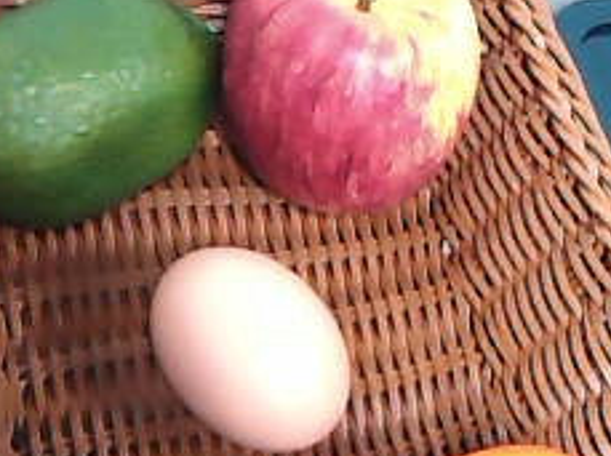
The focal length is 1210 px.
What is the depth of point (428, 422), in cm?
34.2
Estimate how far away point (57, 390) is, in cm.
31.7
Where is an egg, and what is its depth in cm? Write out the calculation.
Pixel: (246, 340)
Opposite edges: (169, 268), (329, 428)
Span in pixels = √((329 − 169)² + (428 − 268)²) = 226 px
True span ≈ 5.8 cm
Depth = focal length × true span ÷ span in pixels = 1210 × 5.8 ÷ 226 = 31.1 cm
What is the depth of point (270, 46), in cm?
31.2
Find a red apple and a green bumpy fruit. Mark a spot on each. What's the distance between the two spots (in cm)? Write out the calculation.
Red apple: pixel (353, 46), depth ≈ 30.9 cm
Green bumpy fruit: pixel (81, 92), depth ≈ 30.3 cm
Offset in the image plane ≈ 6.8 cm
Depth offset = 30.9 − 30.3 = 0.6 cm
Distance = √(offset in the image plane² + depth offset²) = √(6.8² + 0.6²) = 6.8 cm
